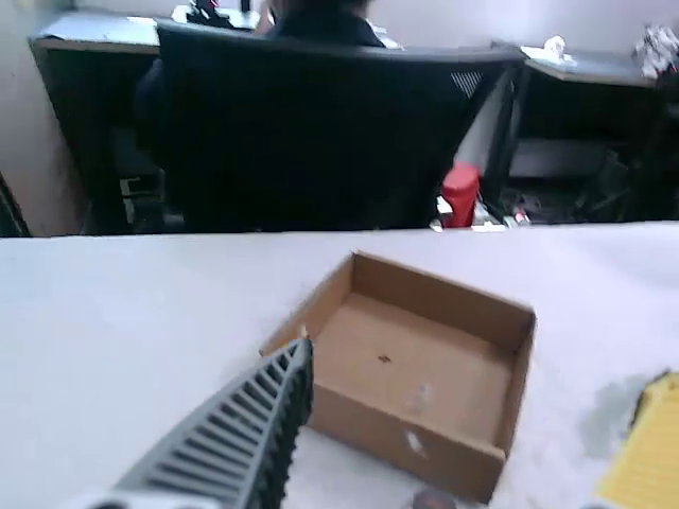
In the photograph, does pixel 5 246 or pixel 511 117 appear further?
pixel 511 117

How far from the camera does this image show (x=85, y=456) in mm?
279

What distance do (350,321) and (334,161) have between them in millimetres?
328

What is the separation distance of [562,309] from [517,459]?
7.52 inches

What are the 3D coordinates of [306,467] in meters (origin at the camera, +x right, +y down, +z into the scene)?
(-0.020, 0.125, 0.285)

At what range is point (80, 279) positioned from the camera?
42.1 cm

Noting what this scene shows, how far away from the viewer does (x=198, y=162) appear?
637 millimetres

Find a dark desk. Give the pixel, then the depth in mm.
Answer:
(97, 44), 1178 mm

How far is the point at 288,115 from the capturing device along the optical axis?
59.8 centimetres

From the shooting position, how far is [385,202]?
2.438 feet

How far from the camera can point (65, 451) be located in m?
0.280

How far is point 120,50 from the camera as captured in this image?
119.4 cm

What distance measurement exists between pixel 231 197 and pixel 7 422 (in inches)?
16.85

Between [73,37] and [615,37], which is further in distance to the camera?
[615,37]

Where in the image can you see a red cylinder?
(458, 195)

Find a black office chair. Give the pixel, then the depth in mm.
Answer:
(309,139), 631 mm

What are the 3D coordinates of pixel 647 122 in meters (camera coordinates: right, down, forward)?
(1.256, -0.549, 1.963)

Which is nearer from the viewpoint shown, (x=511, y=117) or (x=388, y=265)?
(x=388, y=265)

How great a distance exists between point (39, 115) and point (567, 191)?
2062mm

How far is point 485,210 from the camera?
189.3cm
